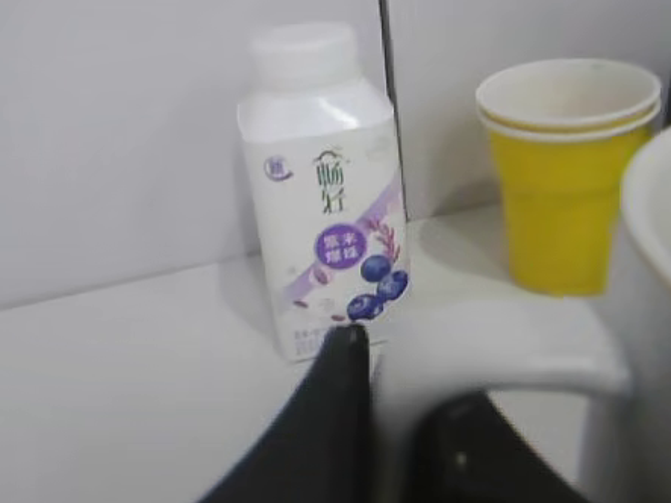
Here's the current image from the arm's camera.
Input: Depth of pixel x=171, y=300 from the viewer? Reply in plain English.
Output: 35.1 cm from the camera.
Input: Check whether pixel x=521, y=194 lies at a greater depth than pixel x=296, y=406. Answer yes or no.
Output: yes
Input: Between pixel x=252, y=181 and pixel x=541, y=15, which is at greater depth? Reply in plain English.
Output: Pixel x=541, y=15 is farther.
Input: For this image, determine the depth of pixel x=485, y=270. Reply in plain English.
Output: 34.3 cm from the camera.
